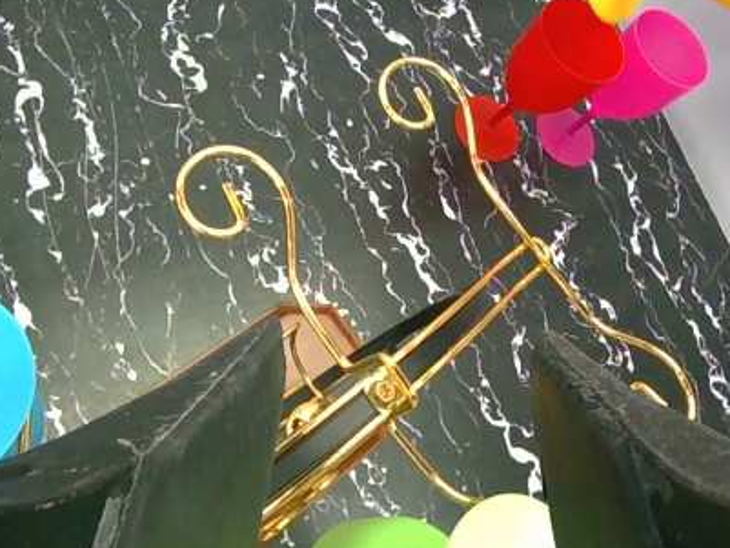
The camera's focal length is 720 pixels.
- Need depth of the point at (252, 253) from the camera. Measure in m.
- 0.593 metres
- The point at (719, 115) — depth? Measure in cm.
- 80.5 centimetres
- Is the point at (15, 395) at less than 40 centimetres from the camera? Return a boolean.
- true
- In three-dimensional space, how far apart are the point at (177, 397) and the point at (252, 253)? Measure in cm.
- 49.3 centimetres
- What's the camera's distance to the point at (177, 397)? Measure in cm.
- 10.5 centimetres
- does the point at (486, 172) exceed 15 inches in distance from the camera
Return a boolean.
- true
